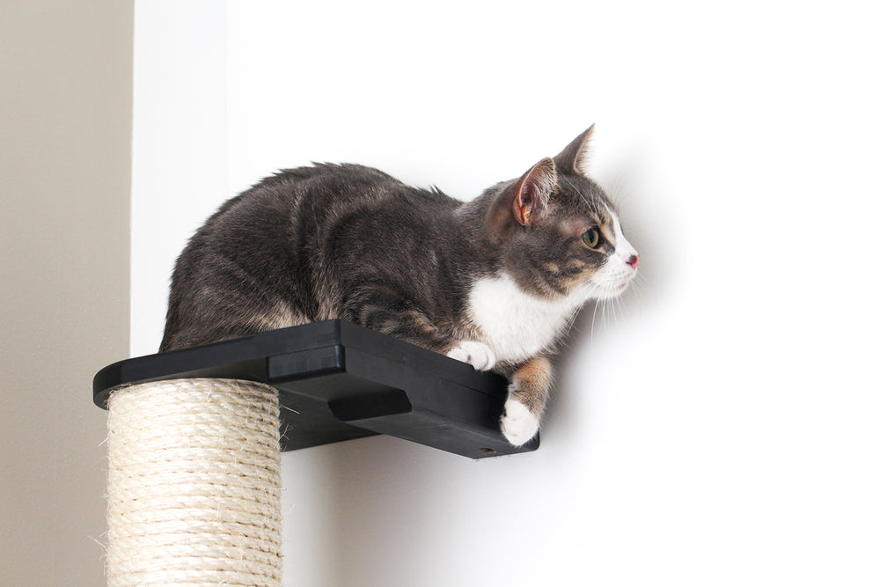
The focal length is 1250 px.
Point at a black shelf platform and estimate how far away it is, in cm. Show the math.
Pixel: (347, 387)
Edge pixels: (107, 366), (537, 440)
Span in pixels = √((537 − 107)² + (440 − 366)²) = 436 px
True span ≈ 31.8 cm
Depth = focal length × true span / span in pixels = 1250 × 31.8 / 436 = 91.2 cm
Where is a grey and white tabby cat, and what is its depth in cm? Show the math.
Pixel: (410, 267)
Edge pixels: (178, 264), (635, 267)
Span in pixels = √((635 − 178)² + (267 − 264)²) = 457 px
True span ≈ 35.7 cm
Depth = focal length × true span / span in pixels = 1250 × 35.7 / 457 = 97.6 cm
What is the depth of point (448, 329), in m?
0.971
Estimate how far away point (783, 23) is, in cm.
93.7
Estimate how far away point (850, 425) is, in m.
0.858
